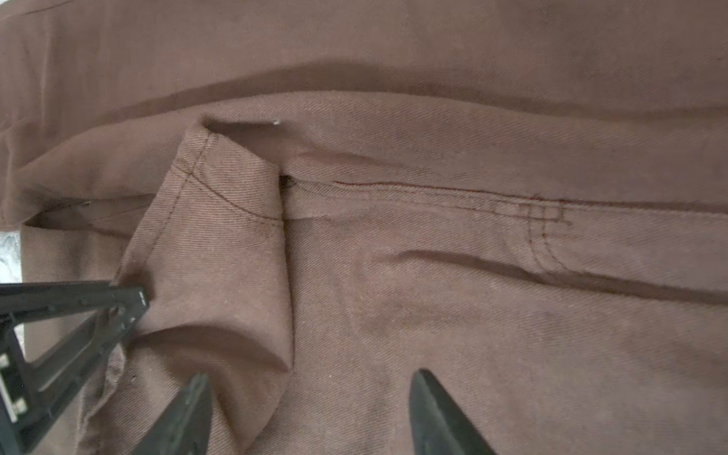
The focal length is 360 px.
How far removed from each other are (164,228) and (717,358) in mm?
258

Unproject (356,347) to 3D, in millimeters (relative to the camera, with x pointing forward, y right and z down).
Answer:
(212, -6, 63)

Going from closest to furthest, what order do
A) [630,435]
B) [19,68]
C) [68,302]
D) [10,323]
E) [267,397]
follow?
1. [10,323]
2. [68,302]
3. [630,435]
4. [267,397]
5. [19,68]

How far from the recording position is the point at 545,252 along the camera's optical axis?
0.19 meters

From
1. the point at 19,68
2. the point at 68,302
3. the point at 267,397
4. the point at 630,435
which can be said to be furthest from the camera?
the point at 19,68

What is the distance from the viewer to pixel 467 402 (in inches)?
7.70

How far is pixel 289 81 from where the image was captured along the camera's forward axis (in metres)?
0.22

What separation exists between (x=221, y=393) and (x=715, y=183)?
244mm

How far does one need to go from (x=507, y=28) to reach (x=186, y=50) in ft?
0.69

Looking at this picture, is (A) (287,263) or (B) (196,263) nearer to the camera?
(B) (196,263)

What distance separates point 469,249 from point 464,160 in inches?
1.86

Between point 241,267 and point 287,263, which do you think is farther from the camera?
point 287,263

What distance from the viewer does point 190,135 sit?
0.616ft

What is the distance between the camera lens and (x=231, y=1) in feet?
0.74

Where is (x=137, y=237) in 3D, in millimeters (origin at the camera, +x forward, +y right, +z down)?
(190, -133, 6)

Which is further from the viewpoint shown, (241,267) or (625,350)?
(241,267)

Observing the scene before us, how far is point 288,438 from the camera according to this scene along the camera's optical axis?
0.23 metres

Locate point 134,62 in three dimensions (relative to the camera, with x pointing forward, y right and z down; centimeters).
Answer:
(24.9, -18.4, -12.4)

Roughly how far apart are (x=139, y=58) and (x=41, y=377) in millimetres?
216

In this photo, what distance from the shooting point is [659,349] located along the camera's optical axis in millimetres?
174

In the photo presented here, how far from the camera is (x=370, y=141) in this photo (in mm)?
182

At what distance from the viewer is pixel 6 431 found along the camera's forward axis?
0.432ft

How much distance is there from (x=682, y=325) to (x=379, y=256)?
0.13 metres
